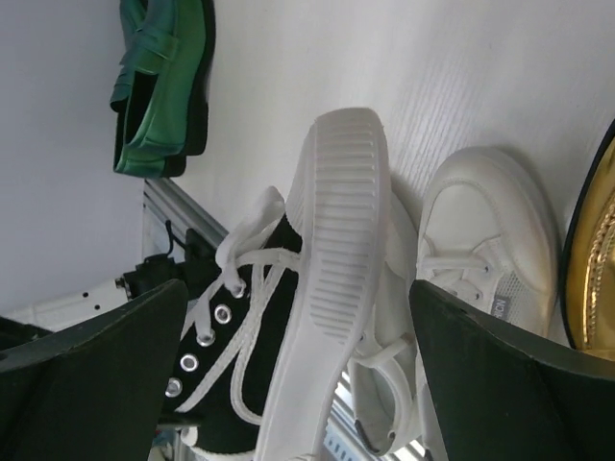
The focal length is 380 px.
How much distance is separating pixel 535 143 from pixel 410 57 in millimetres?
122

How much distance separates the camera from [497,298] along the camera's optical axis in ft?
0.798

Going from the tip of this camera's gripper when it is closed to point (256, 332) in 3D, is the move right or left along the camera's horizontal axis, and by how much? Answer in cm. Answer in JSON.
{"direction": "left", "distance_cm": 1.9}

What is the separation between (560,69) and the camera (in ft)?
0.771

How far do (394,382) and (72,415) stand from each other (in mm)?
259

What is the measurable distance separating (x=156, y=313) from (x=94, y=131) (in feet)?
2.219

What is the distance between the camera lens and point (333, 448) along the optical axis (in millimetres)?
476

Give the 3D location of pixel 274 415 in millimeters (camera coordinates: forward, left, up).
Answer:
(182, 16, -89)

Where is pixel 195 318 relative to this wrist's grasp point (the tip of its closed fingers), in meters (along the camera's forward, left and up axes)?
(0.022, 0.047, -0.019)

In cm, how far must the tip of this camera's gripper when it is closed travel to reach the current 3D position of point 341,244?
2.4

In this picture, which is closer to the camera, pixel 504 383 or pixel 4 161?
pixel 504 383

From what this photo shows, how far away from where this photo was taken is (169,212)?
0.724 metres

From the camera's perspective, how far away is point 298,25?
39.2cm

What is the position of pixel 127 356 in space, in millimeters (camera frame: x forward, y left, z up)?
(97, 47, -32)

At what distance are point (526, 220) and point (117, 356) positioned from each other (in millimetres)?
239

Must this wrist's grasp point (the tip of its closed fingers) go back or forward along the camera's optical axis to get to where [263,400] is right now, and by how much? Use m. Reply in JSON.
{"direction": "forward", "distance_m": 0.036}

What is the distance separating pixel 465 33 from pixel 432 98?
0.163ft

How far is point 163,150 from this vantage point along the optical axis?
55.2cm

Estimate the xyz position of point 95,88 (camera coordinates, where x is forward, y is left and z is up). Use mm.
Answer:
(634, 361, 247)

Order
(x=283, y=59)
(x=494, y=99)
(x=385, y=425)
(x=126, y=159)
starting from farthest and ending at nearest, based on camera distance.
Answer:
(x=126, y=159)
(x=283, y=59)
(x=385, y=425)
(x=494, y=99)

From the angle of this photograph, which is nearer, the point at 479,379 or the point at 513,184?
the point at 479,379

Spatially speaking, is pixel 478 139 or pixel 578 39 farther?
pixel 478 139

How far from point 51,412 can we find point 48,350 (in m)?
0.014

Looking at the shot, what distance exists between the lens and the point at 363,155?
0.455 ft

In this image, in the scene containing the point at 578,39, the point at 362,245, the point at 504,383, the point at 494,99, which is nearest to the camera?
the point at 504,383

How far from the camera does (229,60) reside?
49.4cm

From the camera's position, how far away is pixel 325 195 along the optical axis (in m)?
0.142
